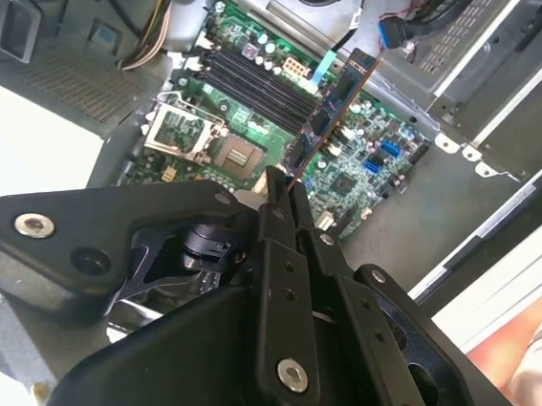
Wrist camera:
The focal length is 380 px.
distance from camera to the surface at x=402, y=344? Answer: 100 millimeters
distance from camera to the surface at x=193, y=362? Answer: 64 millimeters
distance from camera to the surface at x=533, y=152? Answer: 259 millimeters
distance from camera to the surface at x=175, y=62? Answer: 344 millimeters
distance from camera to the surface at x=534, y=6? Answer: 324 millimeters
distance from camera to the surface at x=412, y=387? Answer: 71 millimeters
